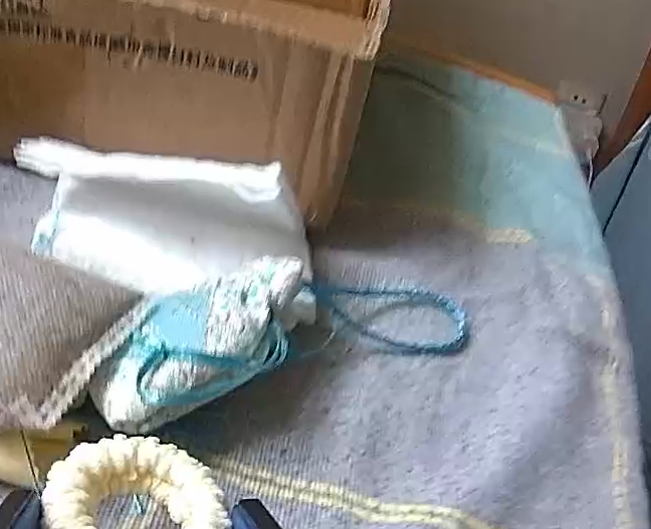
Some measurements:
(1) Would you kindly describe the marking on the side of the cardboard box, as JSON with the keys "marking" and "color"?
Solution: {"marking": "a line of printed characters", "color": "black"}
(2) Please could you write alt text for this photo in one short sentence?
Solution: A cardboard box, a white package and a teal-and-white drawstring pouch sit on a soft blanket.
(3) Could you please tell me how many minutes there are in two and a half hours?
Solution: 150 minutes
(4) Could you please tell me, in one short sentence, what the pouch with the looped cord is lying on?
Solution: The pouch is lying on a greyish blanket.
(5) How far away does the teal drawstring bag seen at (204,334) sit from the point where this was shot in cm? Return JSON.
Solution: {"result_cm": 20.0}
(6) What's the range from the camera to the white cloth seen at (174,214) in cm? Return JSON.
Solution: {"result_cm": 25.9}
